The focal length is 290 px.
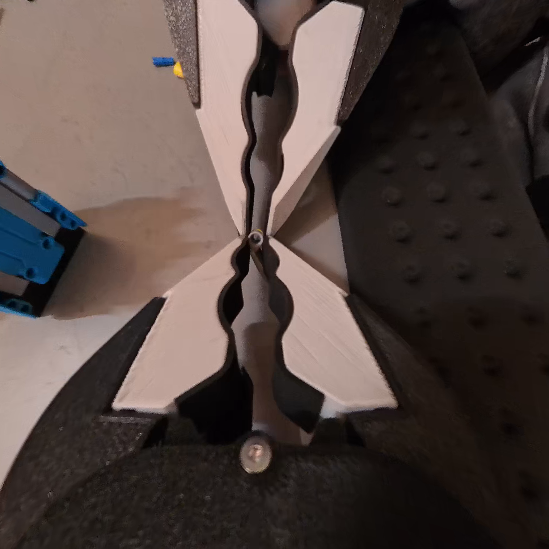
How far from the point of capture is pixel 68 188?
184 millimetres

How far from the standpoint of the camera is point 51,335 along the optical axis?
0.511 ft

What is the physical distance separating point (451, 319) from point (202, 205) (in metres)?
0.15

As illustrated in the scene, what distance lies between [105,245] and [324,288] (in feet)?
0.47

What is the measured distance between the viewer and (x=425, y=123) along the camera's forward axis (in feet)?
0.57

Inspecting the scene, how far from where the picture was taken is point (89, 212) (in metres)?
0.18

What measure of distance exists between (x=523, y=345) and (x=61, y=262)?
0.782 ft

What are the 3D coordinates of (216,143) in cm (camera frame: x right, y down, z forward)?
(-2.7, -6.0, 12.9)

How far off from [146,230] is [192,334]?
120 millimetres

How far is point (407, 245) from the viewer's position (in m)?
0.15

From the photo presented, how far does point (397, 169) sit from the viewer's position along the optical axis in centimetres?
16.4

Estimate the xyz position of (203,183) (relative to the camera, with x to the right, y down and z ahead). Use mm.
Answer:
(-47, -60, 185)

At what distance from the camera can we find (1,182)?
0.368 ft

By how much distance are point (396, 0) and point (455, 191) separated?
9.3 centimetres

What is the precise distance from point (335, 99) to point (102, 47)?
0.23m

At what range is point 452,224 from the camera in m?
0.15

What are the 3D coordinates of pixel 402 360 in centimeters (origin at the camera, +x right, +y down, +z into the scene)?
(3.2, 2.1, 7.6)

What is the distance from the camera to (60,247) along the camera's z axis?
151 mm
